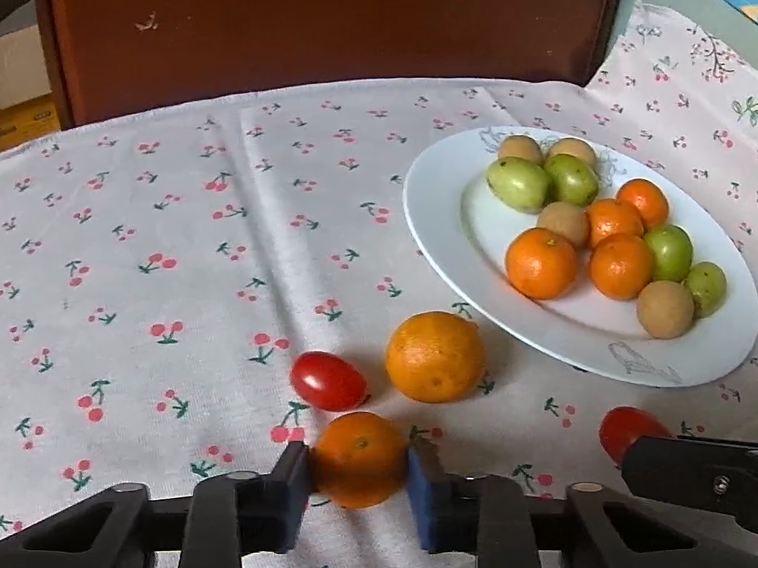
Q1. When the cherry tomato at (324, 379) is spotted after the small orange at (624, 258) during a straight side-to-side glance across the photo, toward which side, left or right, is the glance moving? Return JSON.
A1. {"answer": "left"}

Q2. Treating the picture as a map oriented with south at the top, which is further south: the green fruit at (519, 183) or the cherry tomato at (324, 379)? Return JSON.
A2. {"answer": "the green fruit"}

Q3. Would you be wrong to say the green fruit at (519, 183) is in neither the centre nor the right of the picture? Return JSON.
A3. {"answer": "yes"}

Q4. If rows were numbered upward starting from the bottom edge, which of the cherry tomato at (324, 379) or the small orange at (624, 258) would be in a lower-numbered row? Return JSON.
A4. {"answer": "the cherry tomato"}

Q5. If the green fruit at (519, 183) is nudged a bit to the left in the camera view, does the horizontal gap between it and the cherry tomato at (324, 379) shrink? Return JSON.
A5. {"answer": "yes"}

